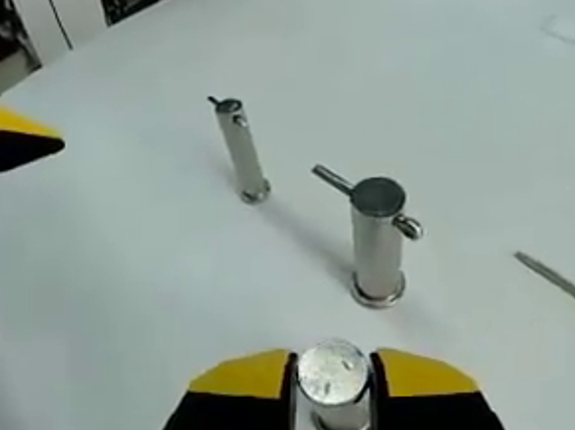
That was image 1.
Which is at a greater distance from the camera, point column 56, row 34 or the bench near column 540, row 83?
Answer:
point column 56, row 34
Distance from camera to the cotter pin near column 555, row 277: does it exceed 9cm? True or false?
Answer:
true
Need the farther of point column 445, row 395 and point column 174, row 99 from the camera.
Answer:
point column 174, row 99
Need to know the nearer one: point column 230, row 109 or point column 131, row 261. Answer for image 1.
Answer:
point column 230, row 109
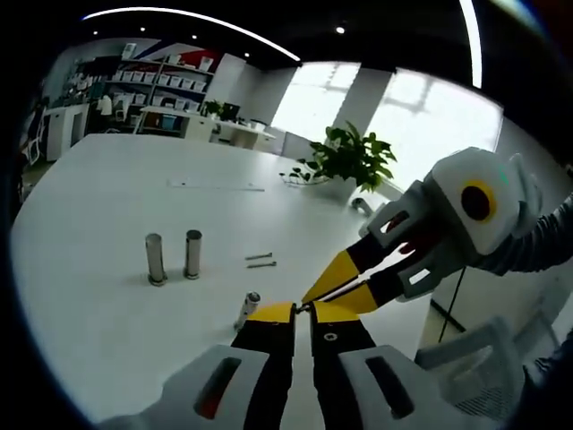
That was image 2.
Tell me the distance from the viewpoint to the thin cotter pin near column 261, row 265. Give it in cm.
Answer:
about 29.3cm
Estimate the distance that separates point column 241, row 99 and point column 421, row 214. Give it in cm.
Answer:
about 594.3cm
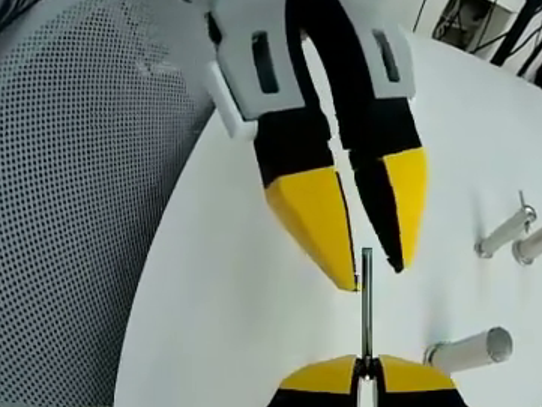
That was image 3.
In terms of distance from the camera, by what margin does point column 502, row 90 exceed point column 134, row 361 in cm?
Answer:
about 20.3cm
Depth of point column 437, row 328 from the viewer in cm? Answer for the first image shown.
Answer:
about 17.5cm
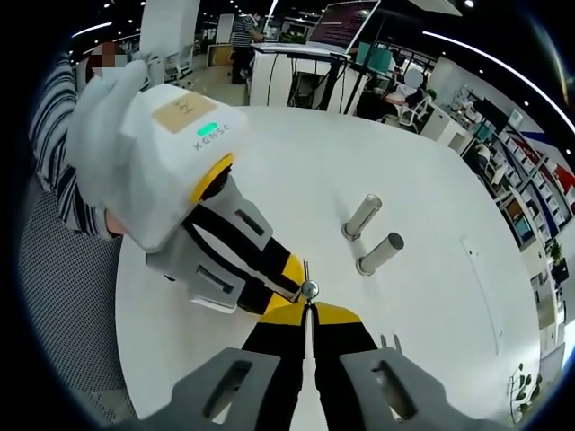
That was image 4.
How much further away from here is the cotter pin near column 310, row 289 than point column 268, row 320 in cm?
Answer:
about 4.0cm
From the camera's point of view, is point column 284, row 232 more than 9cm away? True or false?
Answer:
true
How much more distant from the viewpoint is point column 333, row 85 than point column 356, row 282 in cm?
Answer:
about 43.2cm
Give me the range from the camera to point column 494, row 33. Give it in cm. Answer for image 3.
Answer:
about 143.8cm
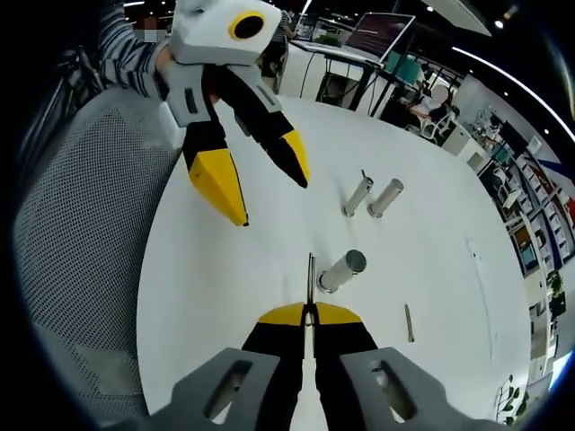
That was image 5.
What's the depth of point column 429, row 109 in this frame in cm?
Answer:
about 170.0cm
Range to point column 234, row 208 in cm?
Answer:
about 10.3cm
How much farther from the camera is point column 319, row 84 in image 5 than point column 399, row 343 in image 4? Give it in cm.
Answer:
141.2cm
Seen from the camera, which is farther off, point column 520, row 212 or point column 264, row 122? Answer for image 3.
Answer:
point column 520, row 212
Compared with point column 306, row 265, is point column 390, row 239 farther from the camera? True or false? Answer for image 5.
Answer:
true
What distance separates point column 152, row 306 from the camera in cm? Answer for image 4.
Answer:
about 13.6cm
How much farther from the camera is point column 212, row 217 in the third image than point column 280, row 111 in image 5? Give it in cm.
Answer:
8.1cm
